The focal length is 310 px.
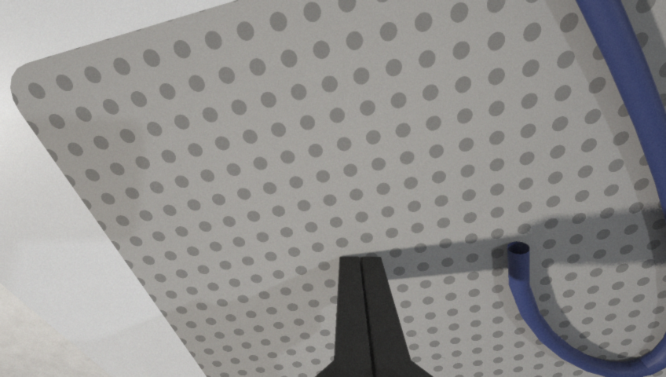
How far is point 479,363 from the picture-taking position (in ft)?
0.457

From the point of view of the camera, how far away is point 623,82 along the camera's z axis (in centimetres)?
7.9

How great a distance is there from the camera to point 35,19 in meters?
0.079

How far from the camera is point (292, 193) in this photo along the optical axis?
10.0cm

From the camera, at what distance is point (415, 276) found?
0.116 meters

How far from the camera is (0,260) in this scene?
11.5 cm

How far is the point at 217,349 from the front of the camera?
0.447 feet

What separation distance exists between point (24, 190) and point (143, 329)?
69mm

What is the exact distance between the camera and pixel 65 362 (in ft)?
4.821

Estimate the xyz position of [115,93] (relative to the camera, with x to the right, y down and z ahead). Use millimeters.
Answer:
(-61, -26, 86)

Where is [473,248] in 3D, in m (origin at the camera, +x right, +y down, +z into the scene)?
(0.050, 0.021, 0.110)

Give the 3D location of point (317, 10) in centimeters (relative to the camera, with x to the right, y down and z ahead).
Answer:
(-0.4, -4.4, 7.7)

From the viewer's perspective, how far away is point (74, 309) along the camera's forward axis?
4.97 inches
